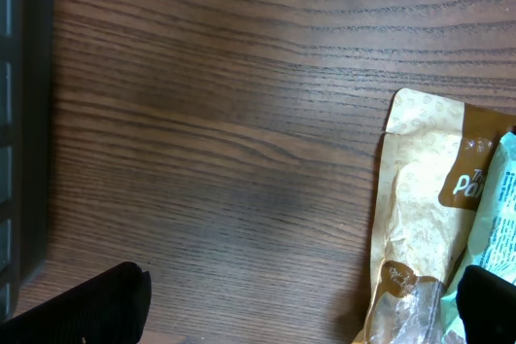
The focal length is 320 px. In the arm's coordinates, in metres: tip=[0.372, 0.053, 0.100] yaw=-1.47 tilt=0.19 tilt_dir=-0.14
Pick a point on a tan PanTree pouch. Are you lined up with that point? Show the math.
Tan PanTree pouch: at (444, 134)
Where the gripper would land: (285, 177)
Gap right in the image ≈ 0.094 m
Gap up in the image ≈ 0.030 m
Image right, in the arm's axes = (cos(yaw), sin(yaw)) = (cos(-1.47), sin(-1.47)) = (0.101, -0.995)
Image up, in the arm's axes = (-sin(yaw), cos(yaw)) = (0.995, 0.101)
Move = gap right * image right + gap up * image up = 0.094 * (0.101, -0.995) + 0.030 * (0.995, 0.101) = (0.039, -0.090) m
Goal = tip + move = (0.372, 0.053) + (0.039, -0.090) = (0.411, -0.037) m
Distance to move = sqrt(0.039^2 + (-0.090)^2) = 0.098 m
Lined up (within 0.02 m)? 0.098 >= 0.02, so no
